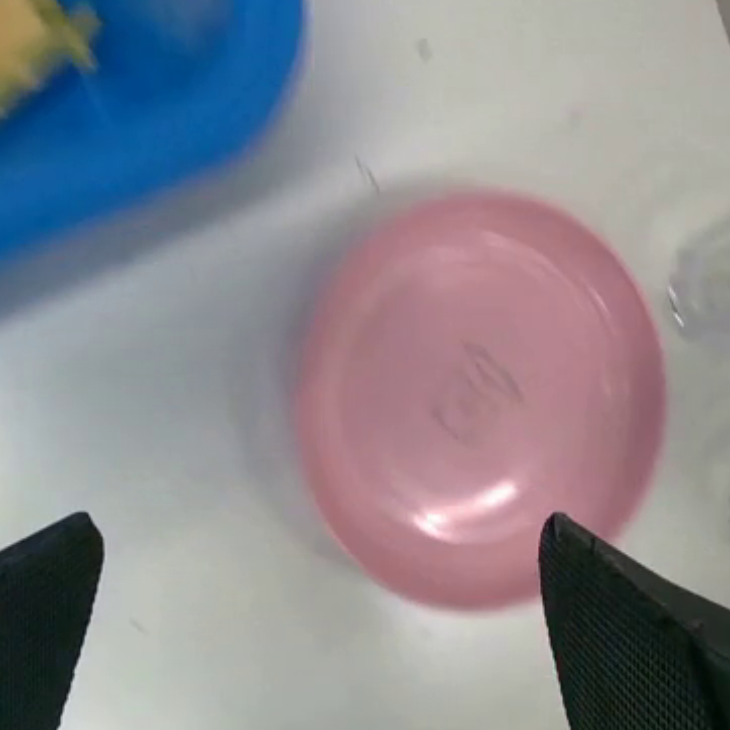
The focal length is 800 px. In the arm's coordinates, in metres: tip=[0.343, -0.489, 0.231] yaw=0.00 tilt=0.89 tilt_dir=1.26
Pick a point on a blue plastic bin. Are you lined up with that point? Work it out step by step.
Blue plastic bin: pixel (200, 17)
Where the gripper would land if lowered straight down: (163, 449)
Offset right in the image ≈ -0.004 m
Offset up in the image ≈ 0.136 m
Image right, in the arm's axes = (cos(yaw), sin(yaw)) = (cos(0.00), sin(0.00)) = (1.000, 0.000)
Image up, in the arm's axes = (-sin(yaw), cos(yaw)) = (0.000, 1.000)
Move = offset right × image right + offset up × image up = -0.004 × (1.000, 0.000) + 0.136 × (0.000, 1.000) = (-0.004, 0.136) m
New position = tip + move = (0.343, -0.489) + (-0.004, 0.136) = (0.339, -0.353) m
Length of the move = √((-0.004)² + 0.136²) = 0.136 m
Lined up (within 0.02 m)? 0.136 ≥ 0.02, so no
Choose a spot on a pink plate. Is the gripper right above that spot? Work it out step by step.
Pink plate: pixel (482, 384)
Where the gripper would land if lowered straight down: (163, 449)
Offset right in the image ≈ 0.155 m
Offset up in the image ≈ 0.030 m
Image right, in the arm's axes = (cos(yaw), sin(yaw)) = (cos(0.00), sin(0.00)) = (1.000, 0.000)
Image up, in the arm's axes = (-sin(yaw), cos(yaw)) = (0.000, 1.000)
Move = offset right × image right + offset up × image up = 0.155 × (1.000, 0.000) + 0.030 × (0.000, 1.000) = (0.155, 0.030) m
New position = tip + move = (0.343, -0.489) + (0.155, 0.030) = (0.498, -0.459) m
Length of the move = √(0.155² + 0.030²) = 0.158 m
Lined up (within 0.02 m)? 0.158 ≥ 0.02, so no
